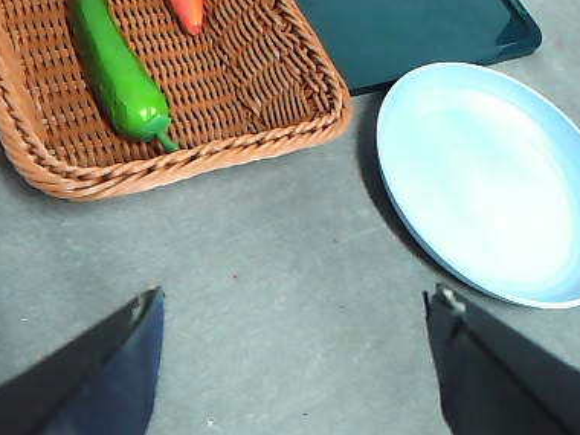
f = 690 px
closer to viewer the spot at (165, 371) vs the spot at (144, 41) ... the spot at (165, 371)
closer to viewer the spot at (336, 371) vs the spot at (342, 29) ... the spot at (336, 371)
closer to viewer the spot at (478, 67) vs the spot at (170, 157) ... the spot at (170, 157)
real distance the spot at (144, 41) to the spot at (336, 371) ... 234 mm
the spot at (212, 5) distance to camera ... 462 mm
